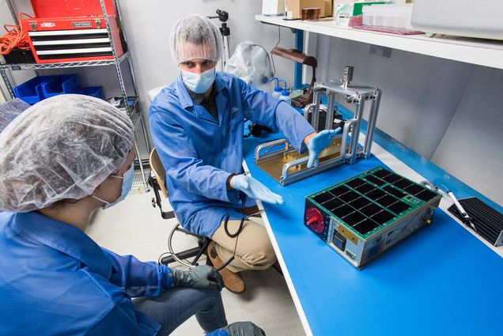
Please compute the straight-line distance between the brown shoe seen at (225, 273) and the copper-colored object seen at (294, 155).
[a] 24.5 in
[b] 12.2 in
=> a
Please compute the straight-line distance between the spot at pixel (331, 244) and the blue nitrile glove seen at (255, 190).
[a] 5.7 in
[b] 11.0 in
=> b
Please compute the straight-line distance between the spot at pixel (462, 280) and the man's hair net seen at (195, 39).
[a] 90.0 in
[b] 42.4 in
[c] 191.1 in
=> b
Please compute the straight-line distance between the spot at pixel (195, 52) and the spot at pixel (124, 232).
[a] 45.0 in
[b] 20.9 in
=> a
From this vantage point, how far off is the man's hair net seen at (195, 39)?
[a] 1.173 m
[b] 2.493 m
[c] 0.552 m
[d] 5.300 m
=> a
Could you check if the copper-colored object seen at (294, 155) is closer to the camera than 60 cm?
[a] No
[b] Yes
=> a
